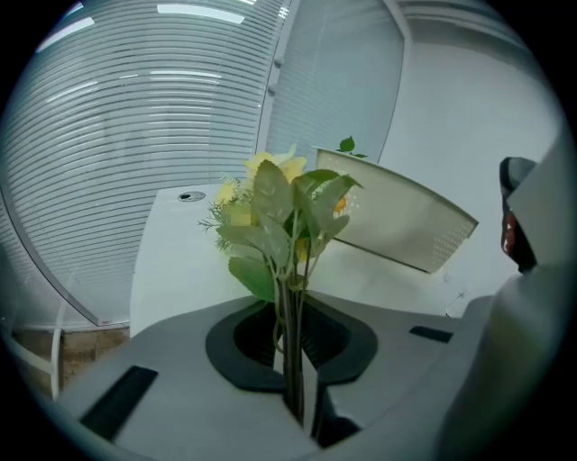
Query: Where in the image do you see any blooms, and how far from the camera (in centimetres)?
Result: x=276, y=203, 8.8cm
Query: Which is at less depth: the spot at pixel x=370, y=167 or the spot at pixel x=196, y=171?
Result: The spot at pixel x=370, y=167.
